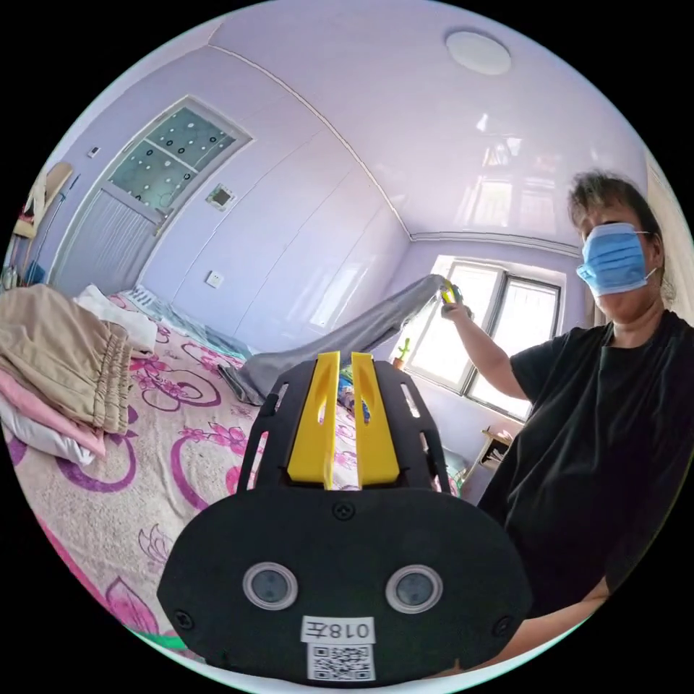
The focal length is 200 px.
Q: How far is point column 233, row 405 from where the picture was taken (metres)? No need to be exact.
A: Approximately 0.5 m.
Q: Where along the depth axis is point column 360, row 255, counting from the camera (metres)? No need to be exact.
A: Approximately 2.0 m.
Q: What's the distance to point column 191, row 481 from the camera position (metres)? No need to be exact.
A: Approximately 0.2 m.
